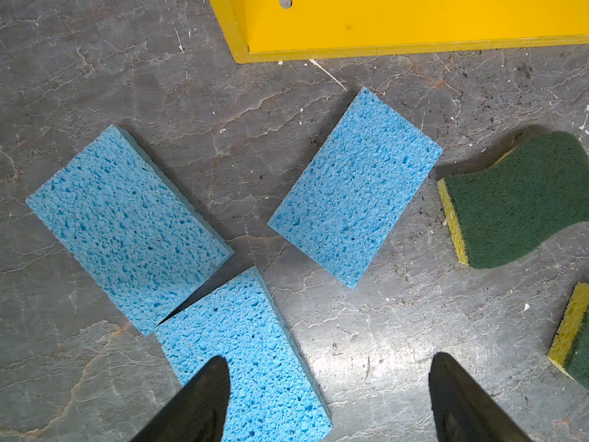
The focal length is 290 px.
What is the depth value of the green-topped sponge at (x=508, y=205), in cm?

21

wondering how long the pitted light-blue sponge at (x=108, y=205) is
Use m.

0.12

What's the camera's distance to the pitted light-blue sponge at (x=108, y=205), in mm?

196

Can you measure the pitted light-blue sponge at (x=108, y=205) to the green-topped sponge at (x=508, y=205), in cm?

28

